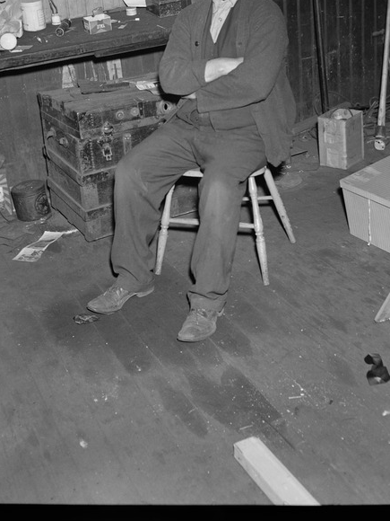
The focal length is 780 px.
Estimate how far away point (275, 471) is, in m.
2.484
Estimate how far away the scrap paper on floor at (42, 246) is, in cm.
412.1
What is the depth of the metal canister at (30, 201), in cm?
442.2
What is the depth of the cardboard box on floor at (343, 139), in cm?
495.3
